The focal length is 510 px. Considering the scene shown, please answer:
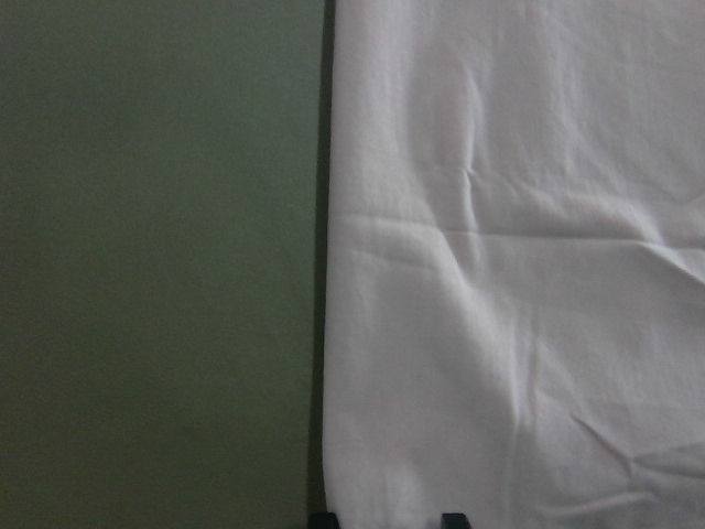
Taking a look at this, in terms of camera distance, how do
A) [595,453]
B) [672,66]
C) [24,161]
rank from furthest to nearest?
[672,66] > [595,453] > [24,161]

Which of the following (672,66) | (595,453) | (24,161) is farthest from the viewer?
(672,66)

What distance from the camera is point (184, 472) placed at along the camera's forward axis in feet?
0.501

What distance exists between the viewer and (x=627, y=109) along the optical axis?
0.195m

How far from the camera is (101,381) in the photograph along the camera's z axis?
15.1 centimetres

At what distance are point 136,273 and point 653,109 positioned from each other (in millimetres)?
197

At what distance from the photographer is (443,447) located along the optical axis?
0.551ft

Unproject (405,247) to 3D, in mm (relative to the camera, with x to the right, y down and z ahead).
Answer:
(18, -7, 173)

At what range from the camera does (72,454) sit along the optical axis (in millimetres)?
147

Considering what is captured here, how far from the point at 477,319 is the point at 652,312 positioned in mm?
68

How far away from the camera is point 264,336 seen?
0.161m

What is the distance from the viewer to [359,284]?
6.65 inches

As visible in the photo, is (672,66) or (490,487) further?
(672,66)

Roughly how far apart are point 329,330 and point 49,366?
0.083 m

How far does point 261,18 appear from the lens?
170 mm

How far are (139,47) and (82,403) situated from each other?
110mm

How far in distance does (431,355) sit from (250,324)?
60mm

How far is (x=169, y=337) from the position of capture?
0.510 feet

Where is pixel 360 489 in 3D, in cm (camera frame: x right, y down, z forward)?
(0.2, 6.9, 16.0)

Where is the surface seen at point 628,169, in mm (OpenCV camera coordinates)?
(103, -37, 192)

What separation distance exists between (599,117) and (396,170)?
0.083m

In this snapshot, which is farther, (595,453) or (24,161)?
(595,453)

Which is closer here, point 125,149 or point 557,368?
point 125,149
